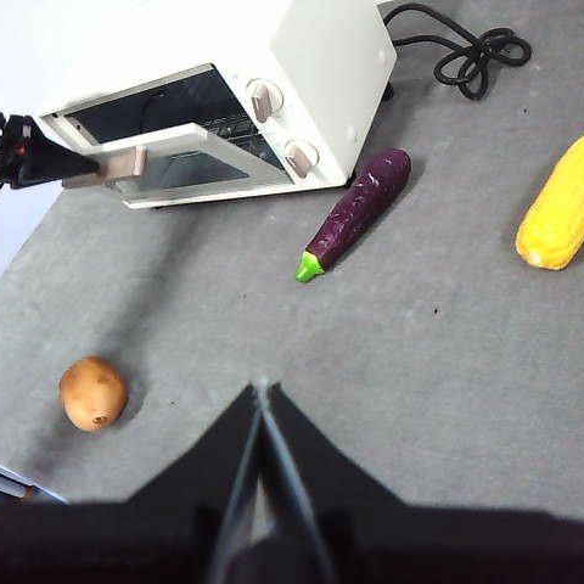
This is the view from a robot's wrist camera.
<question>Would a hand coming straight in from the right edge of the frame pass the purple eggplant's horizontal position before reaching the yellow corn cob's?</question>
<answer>no</answer>
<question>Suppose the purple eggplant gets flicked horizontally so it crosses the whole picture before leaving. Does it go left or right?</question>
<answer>left</answer>
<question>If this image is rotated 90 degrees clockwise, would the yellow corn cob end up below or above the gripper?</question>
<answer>below</answer>
